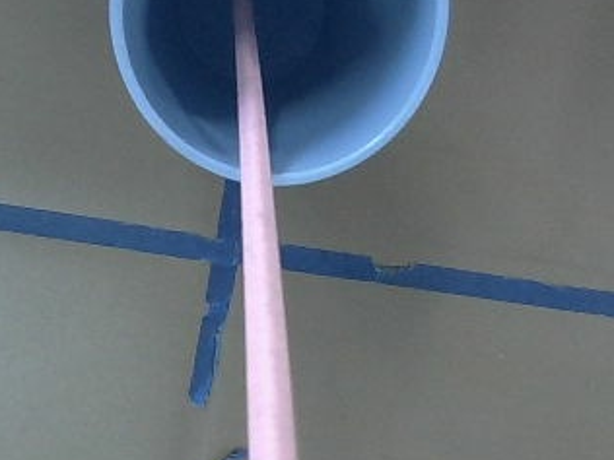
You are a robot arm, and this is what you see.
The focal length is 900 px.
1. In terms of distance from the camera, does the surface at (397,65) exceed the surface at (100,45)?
No
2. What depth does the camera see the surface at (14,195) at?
Approximately 12.4 inches
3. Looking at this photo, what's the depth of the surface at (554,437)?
Approximately 14.3 inches
